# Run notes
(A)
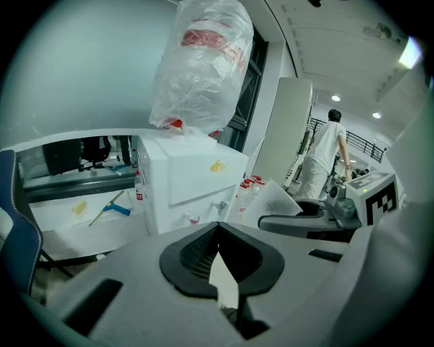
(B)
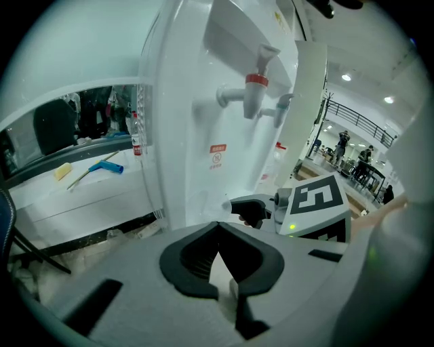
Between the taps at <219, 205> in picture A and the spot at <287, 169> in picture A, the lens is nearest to the taps at <219, 205> in picture A.
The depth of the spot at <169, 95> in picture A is 170 millimeters.
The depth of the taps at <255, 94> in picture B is 86 millimeters.
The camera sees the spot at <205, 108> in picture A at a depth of 207 millimeters.
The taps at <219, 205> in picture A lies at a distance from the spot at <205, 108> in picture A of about 282 millimeters.
